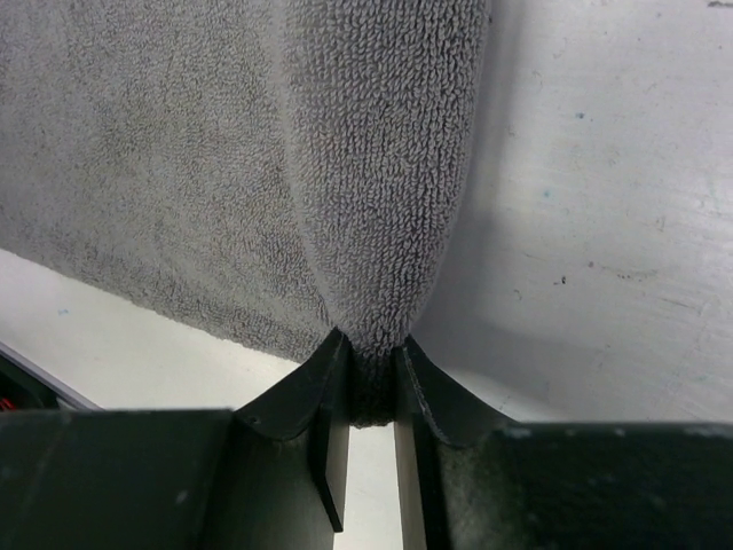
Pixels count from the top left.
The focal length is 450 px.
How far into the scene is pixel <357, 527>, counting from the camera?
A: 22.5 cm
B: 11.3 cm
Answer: A
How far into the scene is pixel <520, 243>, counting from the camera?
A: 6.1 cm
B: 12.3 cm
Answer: B
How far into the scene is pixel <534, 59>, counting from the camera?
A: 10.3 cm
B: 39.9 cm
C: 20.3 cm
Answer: A
